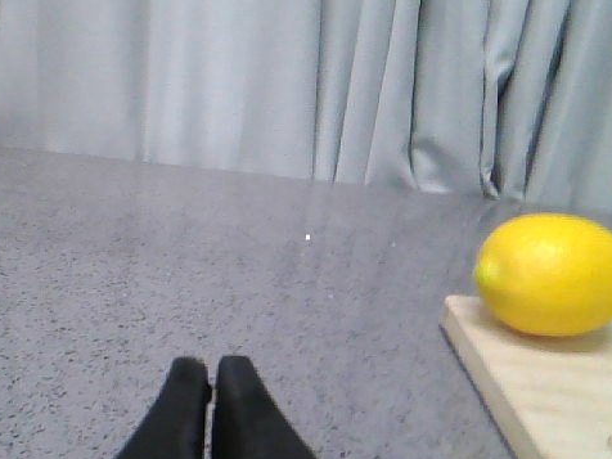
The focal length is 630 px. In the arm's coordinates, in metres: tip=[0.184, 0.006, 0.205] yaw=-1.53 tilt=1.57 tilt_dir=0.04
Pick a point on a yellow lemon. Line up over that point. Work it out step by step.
Yellow lemon: pixel (550, 273)
Going straight down, the gripper lands: below the image
Error right in the image ≈ 0.177 m
Error up in the image ≈ 0.191 m
Image right, in the arm's axes = (cos(yaw), sin(yaw)) = (cos(-1.53), sin(-1.53)) = (0.041, -0.999)
Image up, in the arm's axes = (-sin(yaw), cos(yaw)) = (0.999, 0.041)
Move = error right · image right + error up · image up = 0.177 · (0.041, -0.999) + 0.191 · (0.999, 0.041) = (0.198, -0.169) m
New position = tip + move = (0.184, 0.006) + (0.198, -0.169) = (0.382, -0.163) m
Length of the move = √(0.198² + (-0.169)²) = 0.260 m
Lined up already (within 0.02 m)? 0.260 ≥ 0.02, so no
